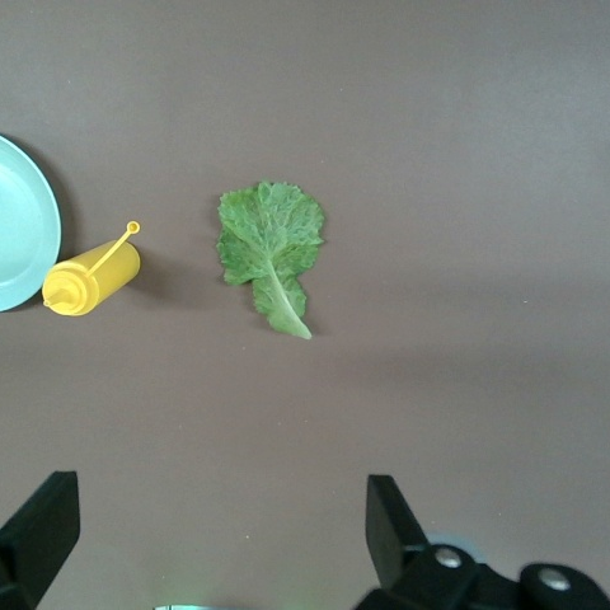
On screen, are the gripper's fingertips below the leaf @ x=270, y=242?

yes

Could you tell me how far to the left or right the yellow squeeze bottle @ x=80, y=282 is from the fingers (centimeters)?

13.2 cm left

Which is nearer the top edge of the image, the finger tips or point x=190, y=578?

the finger tips

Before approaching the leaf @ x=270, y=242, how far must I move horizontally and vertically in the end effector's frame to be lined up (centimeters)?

2.5 cm right / 8.6 cm up

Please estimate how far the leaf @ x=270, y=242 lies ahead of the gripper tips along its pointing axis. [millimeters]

~365 mm

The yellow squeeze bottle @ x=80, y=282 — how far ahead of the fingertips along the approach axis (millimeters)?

~244 mm

